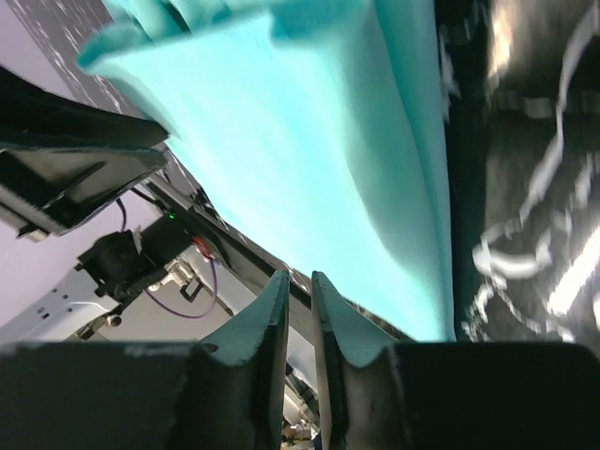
remaining end effector advance to the teal cloth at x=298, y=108: 4.1 cm
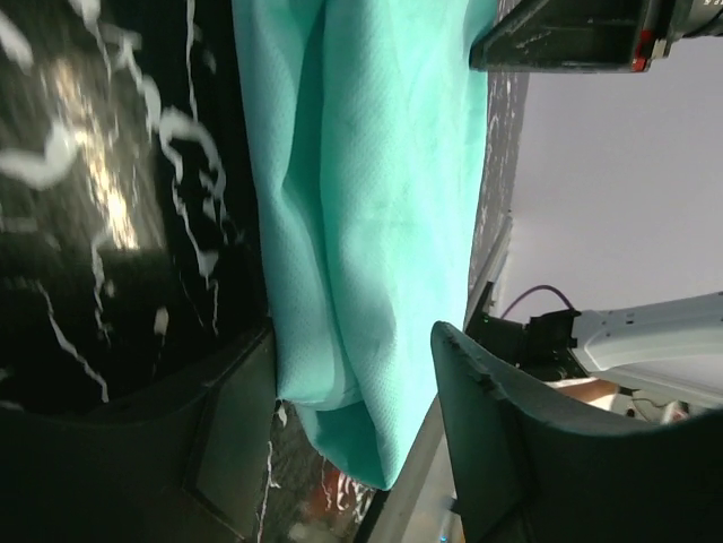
remaining end effector advance to the teal cloth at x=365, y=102: 3.5 cm
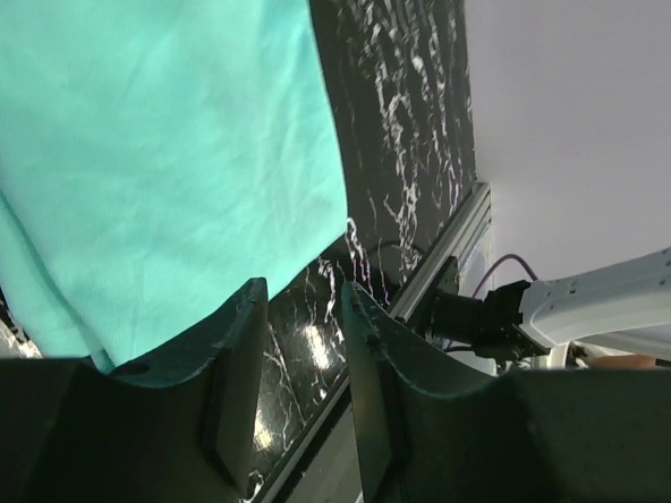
remaining end effector advance to the teal cloth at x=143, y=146: 8.6 cm
